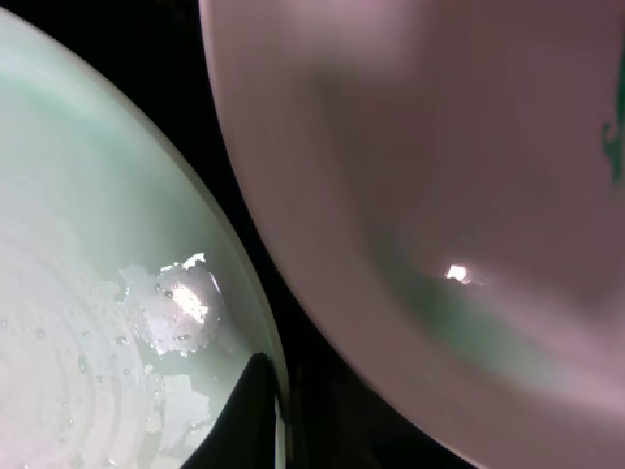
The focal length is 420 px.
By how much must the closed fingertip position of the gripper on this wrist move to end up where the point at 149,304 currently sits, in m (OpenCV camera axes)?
(-0.031, -0.017, 0.006)

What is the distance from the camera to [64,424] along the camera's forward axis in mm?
113

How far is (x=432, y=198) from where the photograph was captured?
0.09 m

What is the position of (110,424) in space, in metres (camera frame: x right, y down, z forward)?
(-0.056, 0.053, 0.112)

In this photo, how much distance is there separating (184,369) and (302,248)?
4.8 centimetres

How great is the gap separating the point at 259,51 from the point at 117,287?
6.4 centimetres

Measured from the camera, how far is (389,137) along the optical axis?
3.30 inches

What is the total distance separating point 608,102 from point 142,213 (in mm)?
95

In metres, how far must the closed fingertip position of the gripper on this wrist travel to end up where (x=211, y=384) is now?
0.02

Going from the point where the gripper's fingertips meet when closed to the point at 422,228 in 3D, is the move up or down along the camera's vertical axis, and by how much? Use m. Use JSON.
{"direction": "up", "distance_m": 0.036}

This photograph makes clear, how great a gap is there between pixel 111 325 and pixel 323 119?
7.3 cm

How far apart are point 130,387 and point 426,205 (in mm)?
87

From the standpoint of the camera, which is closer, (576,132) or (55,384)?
(576,132)

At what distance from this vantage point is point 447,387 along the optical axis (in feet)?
0.30

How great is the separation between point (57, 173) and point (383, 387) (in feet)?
0.28

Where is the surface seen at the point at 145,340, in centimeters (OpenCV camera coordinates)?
(-4.2, 2.7, 10.3)

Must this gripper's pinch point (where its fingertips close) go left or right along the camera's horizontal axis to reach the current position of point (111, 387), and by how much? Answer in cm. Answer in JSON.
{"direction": "left", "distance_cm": 4.5}

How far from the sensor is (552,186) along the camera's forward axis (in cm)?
8.5

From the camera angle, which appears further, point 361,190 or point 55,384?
point 55,384

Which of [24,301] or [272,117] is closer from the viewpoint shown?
[272,117]

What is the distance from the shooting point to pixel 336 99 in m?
0.08

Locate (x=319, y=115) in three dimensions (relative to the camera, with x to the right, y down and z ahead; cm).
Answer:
(0.1, -2.3, 8.2)

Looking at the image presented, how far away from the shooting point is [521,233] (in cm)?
8.8

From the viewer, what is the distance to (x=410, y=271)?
3.51 inches

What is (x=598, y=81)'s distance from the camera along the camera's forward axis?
0.08 m
